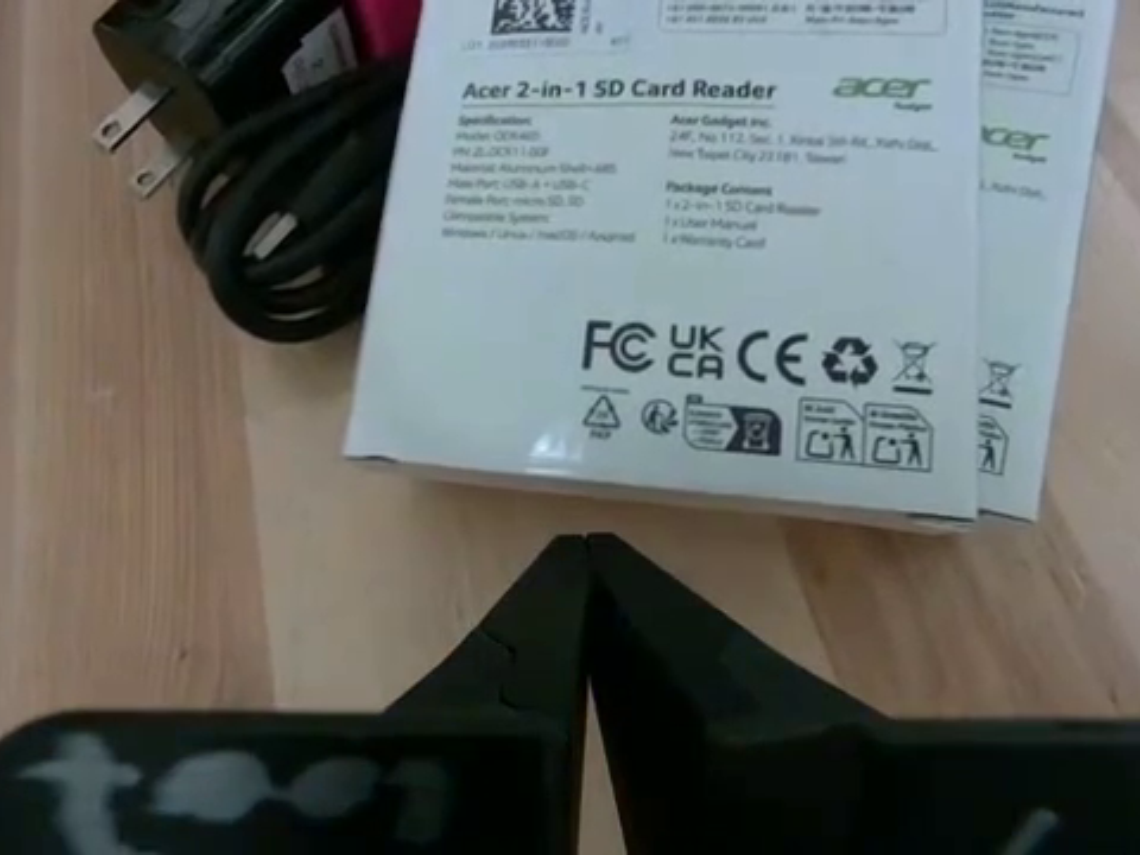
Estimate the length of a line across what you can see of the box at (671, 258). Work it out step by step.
True span ≈ 8.2 cm
Edge pixels: (378, 256), (976, 261)
Apparent span = √((976 - 378)² + (261 - 256)²) = 598 px
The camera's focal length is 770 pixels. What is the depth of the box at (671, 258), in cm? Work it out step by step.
Distance = focal length × true span / apparent span = 770 × 8.2 / 598 = 10.6 cm
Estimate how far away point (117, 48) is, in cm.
14.1
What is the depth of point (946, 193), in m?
0.10
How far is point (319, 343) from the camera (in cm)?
14.7
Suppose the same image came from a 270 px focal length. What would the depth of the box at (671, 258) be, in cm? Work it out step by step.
Distance = focal length × true span / apparent span = 270 × 8.2 / 598 = 3.7 cm
